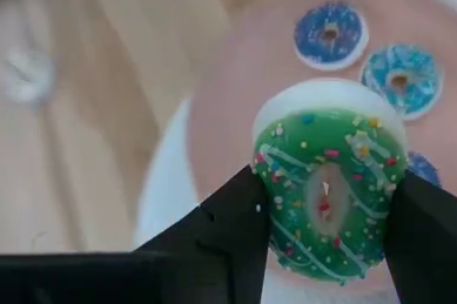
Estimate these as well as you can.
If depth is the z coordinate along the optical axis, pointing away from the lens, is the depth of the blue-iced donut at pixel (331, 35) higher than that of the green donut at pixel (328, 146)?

Yes.

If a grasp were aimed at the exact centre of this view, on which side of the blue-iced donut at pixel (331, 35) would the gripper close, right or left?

Left.

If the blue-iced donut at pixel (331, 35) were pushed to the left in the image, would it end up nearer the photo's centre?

Yes.

